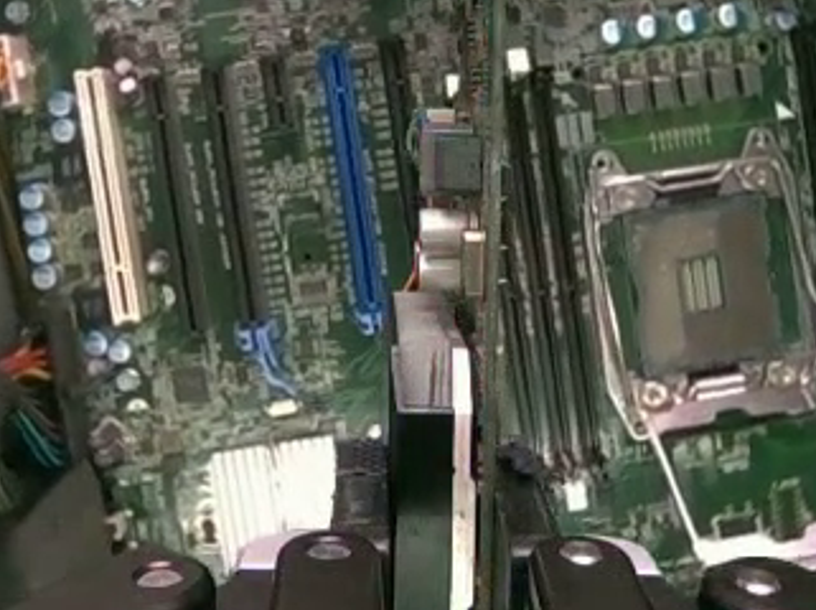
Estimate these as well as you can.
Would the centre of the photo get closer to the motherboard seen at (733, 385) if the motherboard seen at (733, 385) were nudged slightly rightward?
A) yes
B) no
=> B)
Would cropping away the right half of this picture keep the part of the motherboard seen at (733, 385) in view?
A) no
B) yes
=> A)
